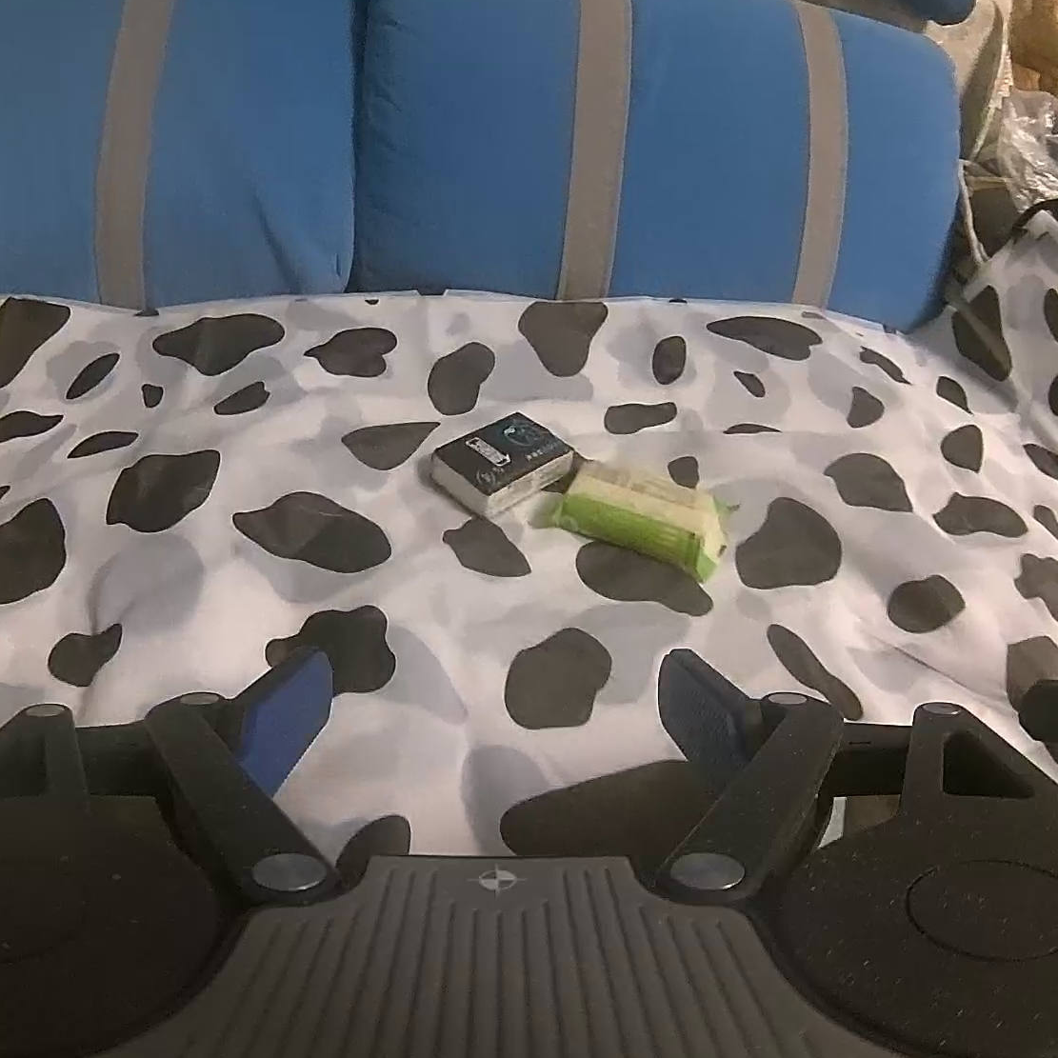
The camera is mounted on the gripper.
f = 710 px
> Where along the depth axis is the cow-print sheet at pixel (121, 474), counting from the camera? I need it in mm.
376 millimetres
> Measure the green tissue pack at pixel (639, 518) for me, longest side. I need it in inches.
3.7 inches
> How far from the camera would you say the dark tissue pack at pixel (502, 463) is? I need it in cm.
40.5 centimetres
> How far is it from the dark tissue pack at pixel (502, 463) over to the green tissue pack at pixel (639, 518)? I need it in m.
0.084 metres
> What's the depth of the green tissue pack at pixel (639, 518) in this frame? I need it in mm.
385 millimetres
